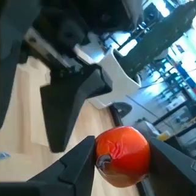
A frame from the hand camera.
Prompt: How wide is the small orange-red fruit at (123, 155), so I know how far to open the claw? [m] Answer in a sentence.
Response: That'd be about 0.026m.

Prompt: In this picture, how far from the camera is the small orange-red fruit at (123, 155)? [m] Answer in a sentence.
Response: The small orange-red fruit at (123, 155) sits about 0.087m away.

